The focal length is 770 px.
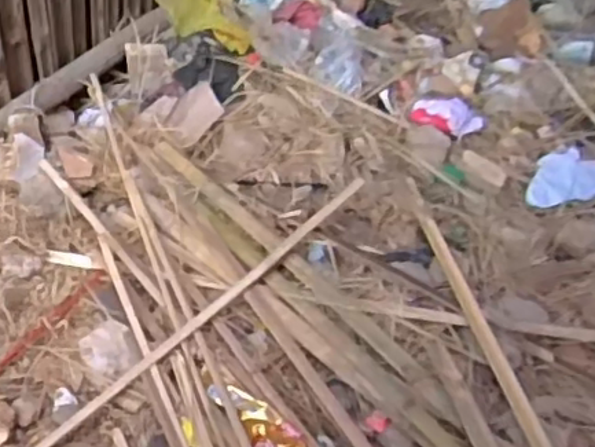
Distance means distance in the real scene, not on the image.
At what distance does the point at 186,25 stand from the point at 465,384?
79.6cm

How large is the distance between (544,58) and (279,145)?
52.4 cm

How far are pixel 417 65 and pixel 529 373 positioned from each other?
584 millimetres

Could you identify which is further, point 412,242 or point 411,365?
point 412,242

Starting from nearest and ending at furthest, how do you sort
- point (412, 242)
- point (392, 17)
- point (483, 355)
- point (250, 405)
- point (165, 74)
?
point (250, 405) < point (483, 355) < point (412, 242) < point (165, 74) < point (392, 17)

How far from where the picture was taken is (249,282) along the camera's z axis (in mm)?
997

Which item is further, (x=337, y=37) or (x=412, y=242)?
(x=337, y=37)

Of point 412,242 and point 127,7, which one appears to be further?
point 127,7

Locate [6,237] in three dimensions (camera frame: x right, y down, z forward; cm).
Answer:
(-39.2, 1.8, 99.4)

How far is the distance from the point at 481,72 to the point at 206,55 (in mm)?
460

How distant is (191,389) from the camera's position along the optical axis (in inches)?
36.18

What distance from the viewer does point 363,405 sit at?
3.217ft

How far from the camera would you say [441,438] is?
0.95 m

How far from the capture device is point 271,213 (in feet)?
3.63

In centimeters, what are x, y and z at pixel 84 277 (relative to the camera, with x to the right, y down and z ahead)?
(-28.2, 7.1, 99.9)

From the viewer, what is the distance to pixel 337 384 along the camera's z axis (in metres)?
1.00

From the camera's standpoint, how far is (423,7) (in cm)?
152.3

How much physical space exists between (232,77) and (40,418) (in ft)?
2.19

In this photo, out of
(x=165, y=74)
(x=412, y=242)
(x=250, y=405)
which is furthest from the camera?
(x=165, y=74)

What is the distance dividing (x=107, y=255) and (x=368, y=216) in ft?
1.30

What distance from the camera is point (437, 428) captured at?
961 millimetres

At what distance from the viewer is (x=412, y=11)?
4.965 feet

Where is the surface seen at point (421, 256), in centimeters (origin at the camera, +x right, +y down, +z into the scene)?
(16.0, 4.6, 110.9)
